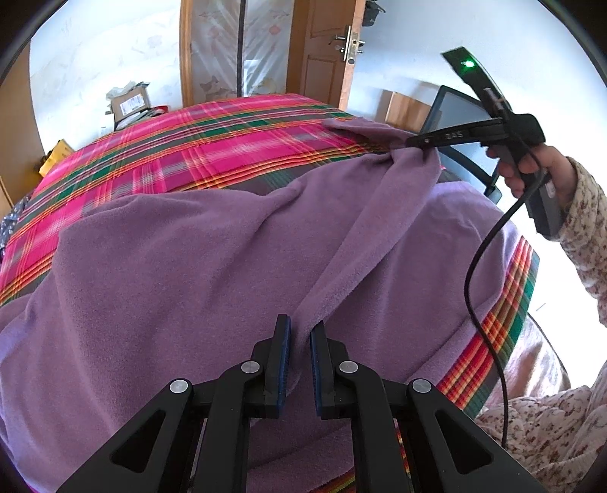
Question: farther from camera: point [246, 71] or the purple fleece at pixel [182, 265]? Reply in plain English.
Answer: Point [246, 71] is further away.

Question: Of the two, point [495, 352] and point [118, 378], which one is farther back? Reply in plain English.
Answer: Point [495, 352].

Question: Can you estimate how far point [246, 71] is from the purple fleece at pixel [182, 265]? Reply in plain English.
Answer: About 183.6 cm apart.

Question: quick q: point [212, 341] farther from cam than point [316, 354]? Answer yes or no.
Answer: Yes

